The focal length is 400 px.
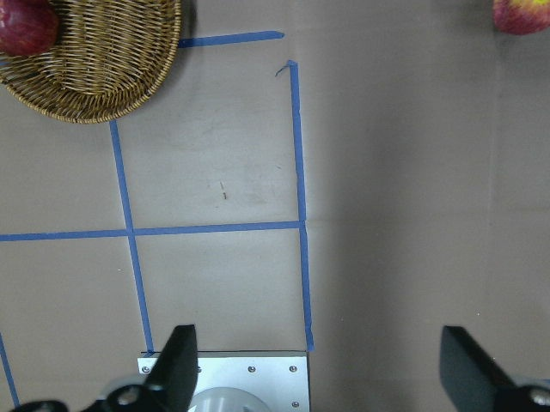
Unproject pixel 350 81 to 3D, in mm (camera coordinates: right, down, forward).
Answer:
(77, -142, 457)

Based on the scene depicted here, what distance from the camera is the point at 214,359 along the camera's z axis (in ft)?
1.780

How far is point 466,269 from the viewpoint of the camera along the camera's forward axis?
0.499 metres

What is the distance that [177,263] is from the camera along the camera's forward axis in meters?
0.528

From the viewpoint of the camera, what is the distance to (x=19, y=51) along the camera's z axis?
43.1 cm

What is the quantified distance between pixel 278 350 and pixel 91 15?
47.3 centimetres

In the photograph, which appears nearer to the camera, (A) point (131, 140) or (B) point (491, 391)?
(B) point (491, 391)

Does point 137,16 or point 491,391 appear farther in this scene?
point 137,16

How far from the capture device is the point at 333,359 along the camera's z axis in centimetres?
54.3

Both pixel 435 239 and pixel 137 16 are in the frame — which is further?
pixel 435 239

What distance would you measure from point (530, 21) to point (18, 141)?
1.964 feet

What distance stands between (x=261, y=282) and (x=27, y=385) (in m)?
0.399

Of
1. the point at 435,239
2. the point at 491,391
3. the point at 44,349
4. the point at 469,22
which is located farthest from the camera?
the point at 44,349

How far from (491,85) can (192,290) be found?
1.447ft

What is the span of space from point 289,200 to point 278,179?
0.094 ft

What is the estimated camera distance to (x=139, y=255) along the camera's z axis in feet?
1.737

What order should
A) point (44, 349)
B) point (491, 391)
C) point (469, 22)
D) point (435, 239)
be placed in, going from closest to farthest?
point (491, 391) < point (469, 22) < point (435, 239) < point (44, 349)

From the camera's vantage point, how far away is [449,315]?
1.691 feet

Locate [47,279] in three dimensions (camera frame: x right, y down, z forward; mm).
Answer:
(-322, 101, 549)

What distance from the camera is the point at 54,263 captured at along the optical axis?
54.2cm

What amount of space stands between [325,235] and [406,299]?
13.5 centimetres

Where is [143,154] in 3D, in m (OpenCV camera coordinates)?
(-0.172, -0.064, 0.497)

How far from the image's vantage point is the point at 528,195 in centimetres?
47.4
